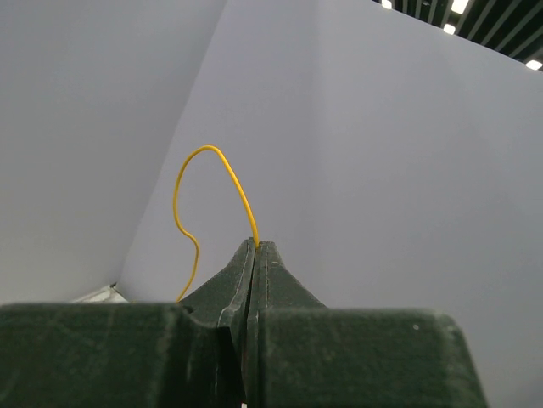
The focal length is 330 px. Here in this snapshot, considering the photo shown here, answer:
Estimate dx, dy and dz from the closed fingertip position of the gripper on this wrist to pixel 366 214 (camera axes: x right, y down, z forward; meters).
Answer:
(0.201, -0.005, 0.550)

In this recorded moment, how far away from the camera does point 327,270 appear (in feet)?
2.469

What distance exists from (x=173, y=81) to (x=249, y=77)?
174mm

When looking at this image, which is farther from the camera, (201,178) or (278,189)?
(201,178)

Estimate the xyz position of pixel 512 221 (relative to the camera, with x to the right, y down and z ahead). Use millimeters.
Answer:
(437, 24, 602)

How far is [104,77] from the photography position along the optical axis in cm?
60.6

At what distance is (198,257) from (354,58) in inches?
23.96

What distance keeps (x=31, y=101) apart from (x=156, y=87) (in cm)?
25.4

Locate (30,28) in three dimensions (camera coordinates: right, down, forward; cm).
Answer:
(-34.8, -25.6, 47.0)

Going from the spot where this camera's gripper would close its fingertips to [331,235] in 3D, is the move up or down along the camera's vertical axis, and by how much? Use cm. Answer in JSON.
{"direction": "down", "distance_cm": 4.1}

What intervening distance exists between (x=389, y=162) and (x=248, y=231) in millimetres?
366

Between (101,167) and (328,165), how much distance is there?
49.2 cm

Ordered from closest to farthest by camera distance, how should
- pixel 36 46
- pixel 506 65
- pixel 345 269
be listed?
1. pixel 36 46
2. pixel 506 65
3. pixel 345 269

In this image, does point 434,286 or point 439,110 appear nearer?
point 439,110

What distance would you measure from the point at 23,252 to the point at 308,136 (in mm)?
632

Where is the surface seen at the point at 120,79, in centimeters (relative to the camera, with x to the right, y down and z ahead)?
(-29.6, -24.7, 63.4)

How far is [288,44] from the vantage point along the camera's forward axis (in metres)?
0.702

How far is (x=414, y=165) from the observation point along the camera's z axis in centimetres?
64.8

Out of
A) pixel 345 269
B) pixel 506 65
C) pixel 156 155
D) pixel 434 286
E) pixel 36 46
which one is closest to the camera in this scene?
pixel 36 46

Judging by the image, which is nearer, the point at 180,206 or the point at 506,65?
the point at 506,65

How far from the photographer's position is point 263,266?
0.363 ft

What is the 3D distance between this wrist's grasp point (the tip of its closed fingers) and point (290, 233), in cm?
62.6

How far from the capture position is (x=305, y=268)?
0.771 meters

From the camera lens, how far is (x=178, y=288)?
0.939 meters

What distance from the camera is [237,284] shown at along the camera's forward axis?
9.4 cm

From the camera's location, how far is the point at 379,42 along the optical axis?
637mm

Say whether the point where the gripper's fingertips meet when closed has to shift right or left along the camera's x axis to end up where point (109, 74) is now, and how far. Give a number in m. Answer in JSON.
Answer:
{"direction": "left", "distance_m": 0.298}
